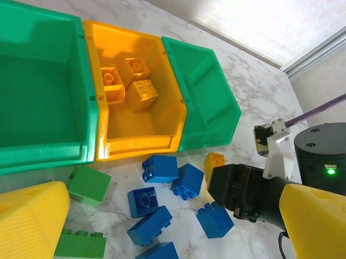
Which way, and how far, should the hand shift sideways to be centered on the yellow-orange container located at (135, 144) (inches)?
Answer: 2.0 inches left, roughly.
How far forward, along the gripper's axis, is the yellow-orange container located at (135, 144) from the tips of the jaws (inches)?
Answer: About 6.2 inches, forward only.
